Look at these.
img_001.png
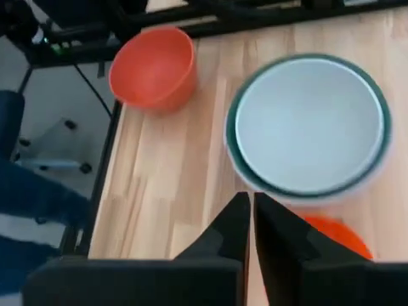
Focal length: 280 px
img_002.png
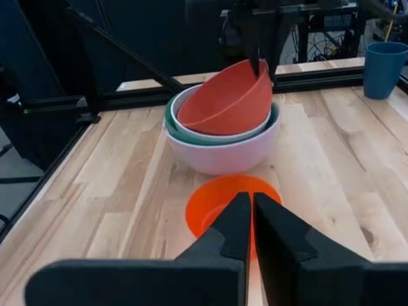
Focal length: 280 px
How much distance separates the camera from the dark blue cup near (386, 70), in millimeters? 524
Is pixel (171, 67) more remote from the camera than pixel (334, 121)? yes
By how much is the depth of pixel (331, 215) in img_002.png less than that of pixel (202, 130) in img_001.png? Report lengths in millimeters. 98
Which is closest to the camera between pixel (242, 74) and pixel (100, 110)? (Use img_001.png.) pixel (242, 74)
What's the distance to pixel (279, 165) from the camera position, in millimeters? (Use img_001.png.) 284
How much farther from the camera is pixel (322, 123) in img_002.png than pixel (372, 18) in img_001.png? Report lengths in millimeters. 114
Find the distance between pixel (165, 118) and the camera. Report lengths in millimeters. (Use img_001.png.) 486
